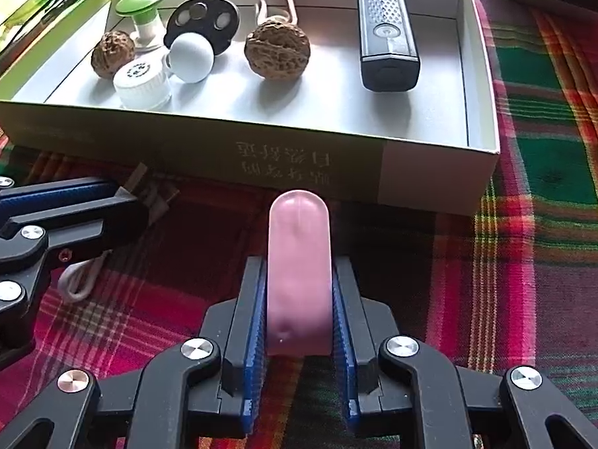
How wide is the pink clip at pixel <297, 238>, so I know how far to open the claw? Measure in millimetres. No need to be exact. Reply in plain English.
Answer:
Close to 17 mm.
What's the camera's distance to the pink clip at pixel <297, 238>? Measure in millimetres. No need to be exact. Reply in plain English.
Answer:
Depth: 113 mm.
